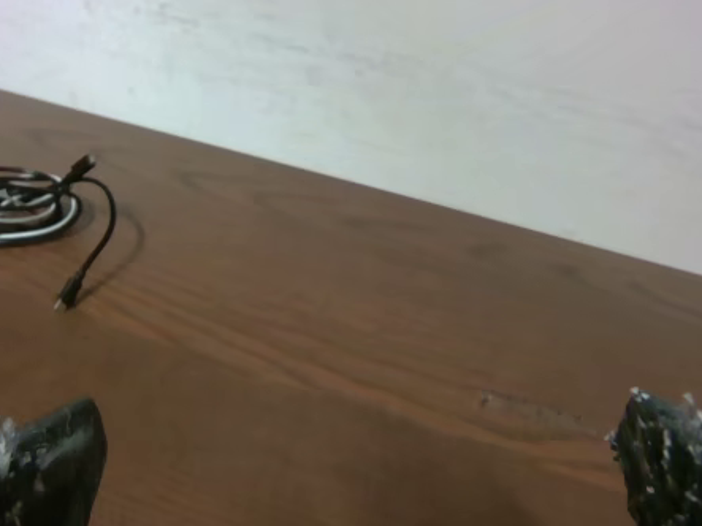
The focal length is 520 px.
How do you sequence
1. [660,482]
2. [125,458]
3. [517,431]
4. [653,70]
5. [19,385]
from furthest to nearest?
[653,70]
[517,431]
[19,385]
[125,458]
[660,482]

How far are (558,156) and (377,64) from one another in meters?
0.214

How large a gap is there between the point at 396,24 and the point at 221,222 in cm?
26.7

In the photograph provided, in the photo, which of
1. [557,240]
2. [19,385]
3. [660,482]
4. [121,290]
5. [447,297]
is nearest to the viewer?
[660,482]

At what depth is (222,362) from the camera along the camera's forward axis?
1.113 ft

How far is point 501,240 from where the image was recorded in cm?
55.9

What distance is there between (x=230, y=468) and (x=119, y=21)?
0.550 m

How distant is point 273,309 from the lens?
0.393m

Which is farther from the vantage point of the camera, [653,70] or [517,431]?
[653,70]

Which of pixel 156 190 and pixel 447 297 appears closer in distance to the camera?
pixel 447 297

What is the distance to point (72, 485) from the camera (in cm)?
8.3

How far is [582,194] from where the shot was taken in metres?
0.556

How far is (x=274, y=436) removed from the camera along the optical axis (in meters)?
0.296

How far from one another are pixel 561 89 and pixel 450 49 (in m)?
0.118

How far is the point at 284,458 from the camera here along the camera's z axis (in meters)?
0.284

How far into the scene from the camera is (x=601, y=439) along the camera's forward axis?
13.21 inches

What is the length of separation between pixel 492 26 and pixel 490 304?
27.4 centimetres

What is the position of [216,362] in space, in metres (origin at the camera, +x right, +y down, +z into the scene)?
(-0.089, 0.065, 0.338)

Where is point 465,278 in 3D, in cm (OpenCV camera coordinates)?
(10.7, 1.4, 48.2)

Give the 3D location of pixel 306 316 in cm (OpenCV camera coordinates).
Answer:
(-3.4, 4.1, 39.4)

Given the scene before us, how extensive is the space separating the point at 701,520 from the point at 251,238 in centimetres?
42.8

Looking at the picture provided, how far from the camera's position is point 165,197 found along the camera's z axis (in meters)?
0.517

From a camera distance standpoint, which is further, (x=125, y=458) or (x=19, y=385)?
(x=19, y=385)
